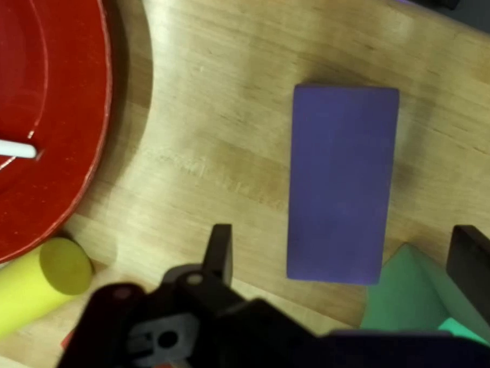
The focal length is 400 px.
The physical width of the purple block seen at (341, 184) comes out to 3.7 centimetres.
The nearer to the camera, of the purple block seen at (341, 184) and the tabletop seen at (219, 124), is the purple block.
